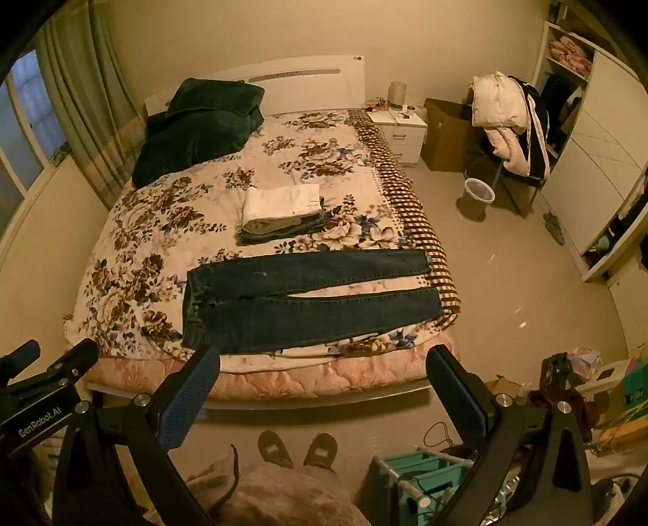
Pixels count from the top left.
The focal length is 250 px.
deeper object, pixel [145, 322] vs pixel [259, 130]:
pixel [259, 130]
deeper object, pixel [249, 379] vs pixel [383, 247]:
pixel [383, 247]
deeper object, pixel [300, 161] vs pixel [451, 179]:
pixel [451, 179]
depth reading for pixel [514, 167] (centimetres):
127.9
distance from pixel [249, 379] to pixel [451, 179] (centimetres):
213.2
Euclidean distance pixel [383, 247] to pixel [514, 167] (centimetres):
143.9
